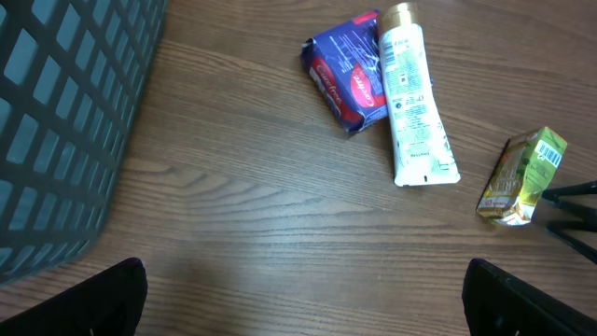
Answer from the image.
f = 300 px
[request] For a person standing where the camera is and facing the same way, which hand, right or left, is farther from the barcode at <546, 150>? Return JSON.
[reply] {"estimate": "left"}
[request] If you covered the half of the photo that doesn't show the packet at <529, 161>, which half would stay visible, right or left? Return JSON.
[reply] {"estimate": "right"}
